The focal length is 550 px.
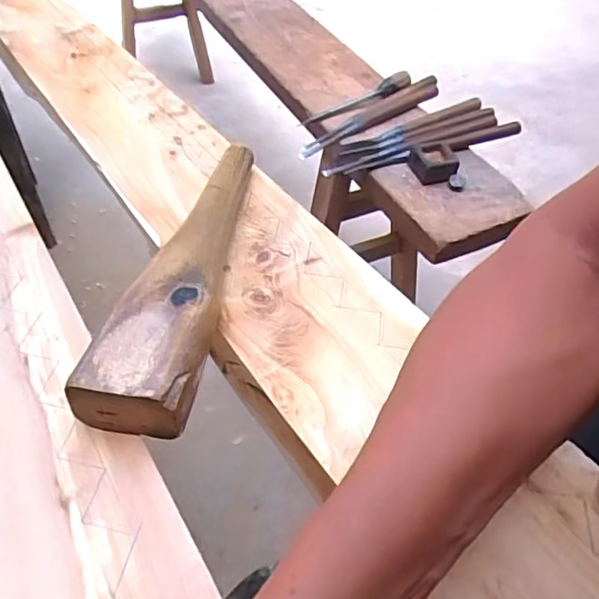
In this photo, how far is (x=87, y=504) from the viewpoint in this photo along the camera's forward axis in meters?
0.307

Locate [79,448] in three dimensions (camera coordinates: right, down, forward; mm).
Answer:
(-130, 88, 328)

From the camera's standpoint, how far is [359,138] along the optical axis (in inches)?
28.81

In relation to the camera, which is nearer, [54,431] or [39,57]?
[54,431]

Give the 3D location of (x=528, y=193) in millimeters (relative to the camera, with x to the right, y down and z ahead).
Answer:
(621, -288, 1498)

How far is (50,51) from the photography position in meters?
0.660

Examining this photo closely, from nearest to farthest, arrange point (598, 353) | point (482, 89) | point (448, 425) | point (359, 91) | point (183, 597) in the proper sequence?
point (448, 425) < point (598, 353) < point (183, 597) < point (359, 91) < point (482, 89)

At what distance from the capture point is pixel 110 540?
0.294 metres

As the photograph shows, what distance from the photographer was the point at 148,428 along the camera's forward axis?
32.3cm

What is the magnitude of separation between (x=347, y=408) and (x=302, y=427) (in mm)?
32

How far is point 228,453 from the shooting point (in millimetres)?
928

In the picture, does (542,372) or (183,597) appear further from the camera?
(183,597)

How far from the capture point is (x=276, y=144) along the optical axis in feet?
5.319

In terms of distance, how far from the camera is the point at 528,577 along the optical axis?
0.941 ft

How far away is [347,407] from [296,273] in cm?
12.1

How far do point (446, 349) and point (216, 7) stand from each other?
3.151 feet

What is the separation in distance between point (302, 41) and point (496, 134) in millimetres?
379

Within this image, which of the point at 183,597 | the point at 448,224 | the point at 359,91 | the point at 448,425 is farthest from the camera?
the point at 359,91

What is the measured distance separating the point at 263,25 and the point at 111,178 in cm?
59.6

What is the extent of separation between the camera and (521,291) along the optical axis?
0.258 metres

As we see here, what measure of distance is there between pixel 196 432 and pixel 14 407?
623 millimetres

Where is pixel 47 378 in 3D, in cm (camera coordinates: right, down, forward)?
(-16.3, 5.1, 35.8)
